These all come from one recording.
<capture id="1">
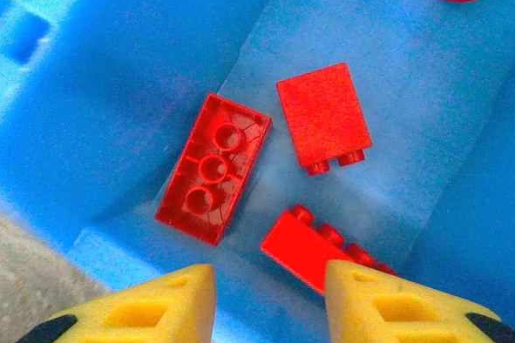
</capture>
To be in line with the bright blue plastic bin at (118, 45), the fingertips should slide 4.2 centimeters to the left.
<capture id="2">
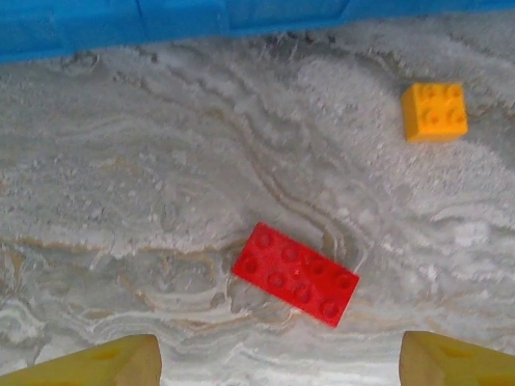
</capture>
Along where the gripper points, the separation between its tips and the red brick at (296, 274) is 11.2 centimeters.
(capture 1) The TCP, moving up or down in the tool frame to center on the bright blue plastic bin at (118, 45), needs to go 5.8 centimeters up.
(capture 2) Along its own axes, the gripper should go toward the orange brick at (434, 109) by 9.3 centimeters to the right and 1.7 centimeters up.
